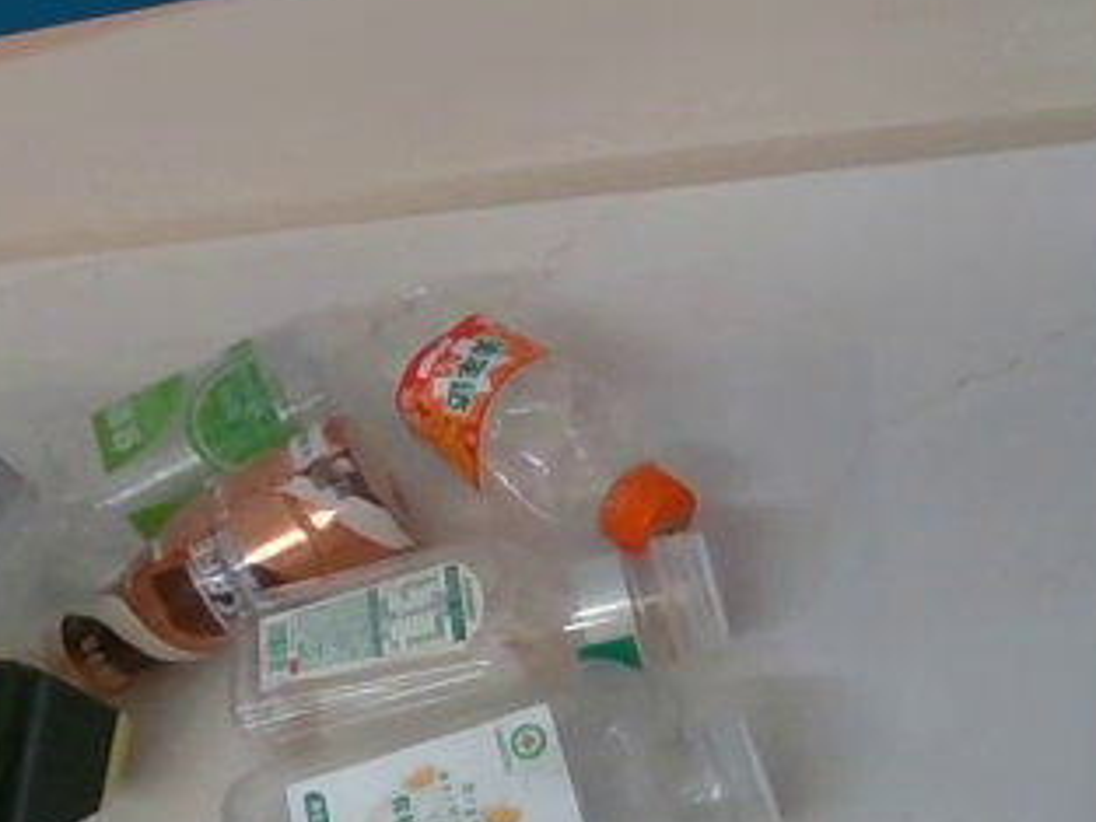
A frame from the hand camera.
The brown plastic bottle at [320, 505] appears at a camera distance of 48.7 cm.
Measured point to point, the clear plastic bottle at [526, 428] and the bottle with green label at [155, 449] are 14.7 cm apart.
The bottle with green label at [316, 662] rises 5.8 cm from the table.
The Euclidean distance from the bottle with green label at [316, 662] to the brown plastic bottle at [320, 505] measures 6.5 cm.
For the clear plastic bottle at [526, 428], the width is 5.4 cm.
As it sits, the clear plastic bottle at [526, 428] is 5.7 cm tall.
